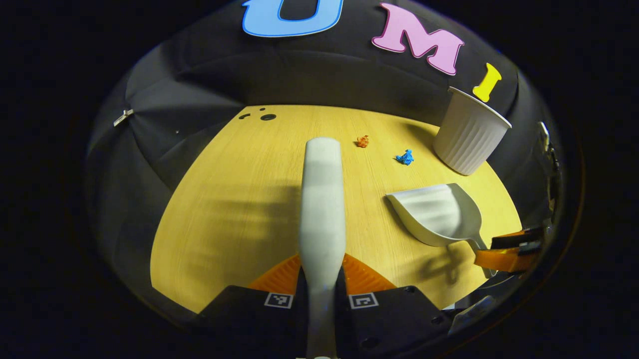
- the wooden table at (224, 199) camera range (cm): 25.2
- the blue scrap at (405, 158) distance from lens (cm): 35.5
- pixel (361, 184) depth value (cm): 30.3
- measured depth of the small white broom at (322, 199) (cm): 12.3
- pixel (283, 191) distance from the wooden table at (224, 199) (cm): 11.3
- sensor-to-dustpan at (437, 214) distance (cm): 25.0
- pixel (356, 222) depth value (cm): 24.5
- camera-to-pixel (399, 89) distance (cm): 44.1
